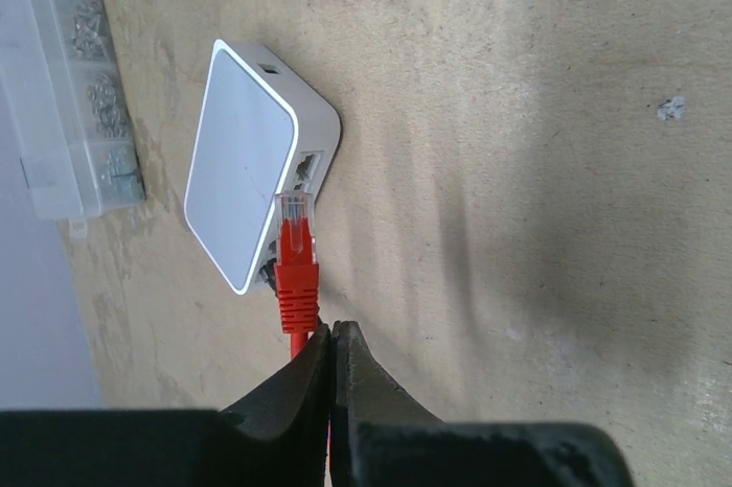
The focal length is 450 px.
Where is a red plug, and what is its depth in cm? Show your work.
Pixel: (296, 267)
Edges: (275, 274), (318, 274)
Size in the image = 318 - 275 = 43 px
Physical size ≈ 1.3 cm
Depth = focal length · physical size / size in the image = 450 · 1.3 / 43 = 13.6 cm
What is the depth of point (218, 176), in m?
0.215
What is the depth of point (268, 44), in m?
0.205
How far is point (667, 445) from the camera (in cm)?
13.1
